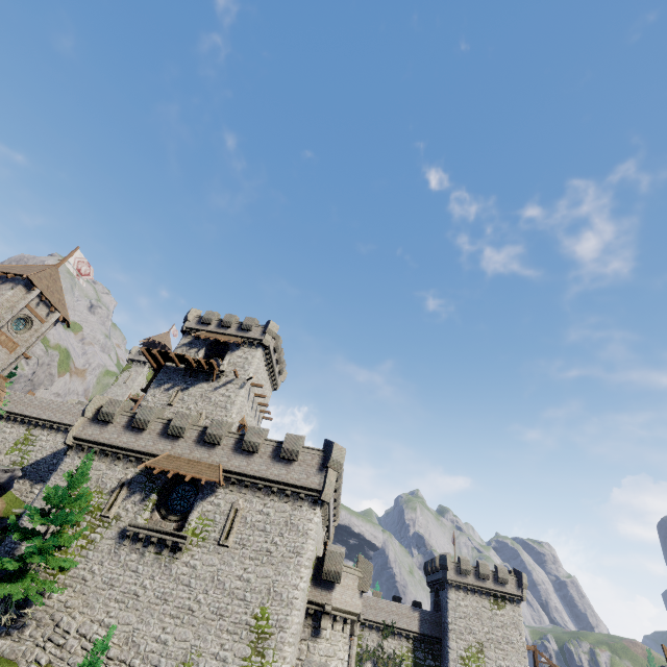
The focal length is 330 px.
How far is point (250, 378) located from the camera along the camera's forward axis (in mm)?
35281

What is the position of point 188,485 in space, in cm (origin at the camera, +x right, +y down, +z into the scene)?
(-1072, 1118, 2459)

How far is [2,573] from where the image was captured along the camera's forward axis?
66.0ft

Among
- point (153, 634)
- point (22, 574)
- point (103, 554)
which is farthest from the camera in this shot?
point (103, 554)

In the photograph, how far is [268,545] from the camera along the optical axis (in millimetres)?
21484

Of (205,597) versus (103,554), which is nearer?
(205,597)

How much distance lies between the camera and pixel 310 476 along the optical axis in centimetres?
2384

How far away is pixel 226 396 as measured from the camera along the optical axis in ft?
113

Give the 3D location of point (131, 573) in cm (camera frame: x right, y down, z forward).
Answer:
(-1240, 1477, 2050)

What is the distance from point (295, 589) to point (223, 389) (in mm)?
20019

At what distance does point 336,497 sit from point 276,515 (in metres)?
8.87

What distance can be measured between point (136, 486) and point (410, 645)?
44.1m

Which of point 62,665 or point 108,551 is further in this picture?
point 108,551

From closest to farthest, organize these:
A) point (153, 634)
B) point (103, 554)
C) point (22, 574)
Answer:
point (22, 574), point (153, 634), point (103, 554)

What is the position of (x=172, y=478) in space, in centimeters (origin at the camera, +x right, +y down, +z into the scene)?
(-1175, 1061, 2434)

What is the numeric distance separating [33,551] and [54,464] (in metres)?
26.1

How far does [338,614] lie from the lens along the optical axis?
23188 mm

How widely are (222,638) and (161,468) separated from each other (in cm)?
1070

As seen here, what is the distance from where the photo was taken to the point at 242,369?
120ft

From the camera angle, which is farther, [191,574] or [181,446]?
[181,446]

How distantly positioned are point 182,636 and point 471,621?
137 feet

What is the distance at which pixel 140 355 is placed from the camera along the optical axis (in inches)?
2943

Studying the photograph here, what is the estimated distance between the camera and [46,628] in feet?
60.6
